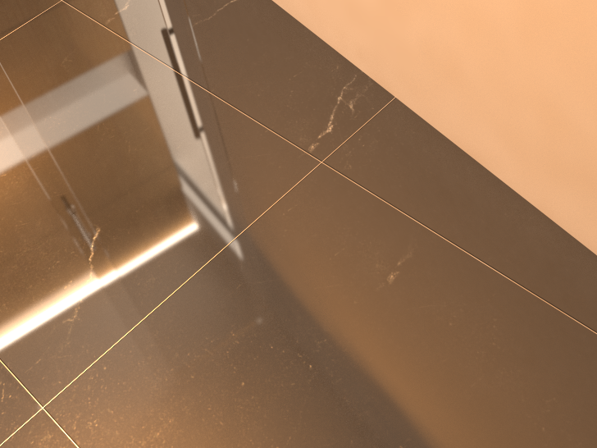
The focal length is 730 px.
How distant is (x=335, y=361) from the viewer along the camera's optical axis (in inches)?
68.1

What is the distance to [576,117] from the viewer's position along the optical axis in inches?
64.0

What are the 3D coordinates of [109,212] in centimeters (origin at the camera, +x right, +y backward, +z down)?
(-55, -209, -3)

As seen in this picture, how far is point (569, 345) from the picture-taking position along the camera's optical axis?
1689mm

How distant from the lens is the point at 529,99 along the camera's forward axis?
1.73m

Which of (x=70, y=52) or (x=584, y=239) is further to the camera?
(x=70, y=52)

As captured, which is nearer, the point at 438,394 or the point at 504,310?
the point at 438,394

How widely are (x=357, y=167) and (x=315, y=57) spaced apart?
51 cm

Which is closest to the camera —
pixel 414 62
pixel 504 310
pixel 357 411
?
pixel 357 411

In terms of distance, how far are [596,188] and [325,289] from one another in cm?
69

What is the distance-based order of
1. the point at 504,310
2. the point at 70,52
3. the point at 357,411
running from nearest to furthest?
the point at 357,411 < the point at 504,310 < the point at 70,52

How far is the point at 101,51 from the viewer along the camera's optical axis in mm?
2548

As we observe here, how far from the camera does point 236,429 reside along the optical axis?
1654 mm

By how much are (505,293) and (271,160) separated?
30.5 inches

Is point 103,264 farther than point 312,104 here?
No

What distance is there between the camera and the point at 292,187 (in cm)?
207

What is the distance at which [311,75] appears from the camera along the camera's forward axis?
2.35m

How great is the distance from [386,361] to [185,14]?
1.54 metres

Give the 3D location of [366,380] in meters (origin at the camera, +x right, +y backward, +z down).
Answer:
(0.16, -1.69, 0.36)

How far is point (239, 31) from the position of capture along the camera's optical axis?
99.6 inches

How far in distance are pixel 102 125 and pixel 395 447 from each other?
1373 millimetres

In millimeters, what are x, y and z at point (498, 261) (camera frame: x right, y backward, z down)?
(507, -1850, 95)

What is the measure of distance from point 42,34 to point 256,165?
1.08m
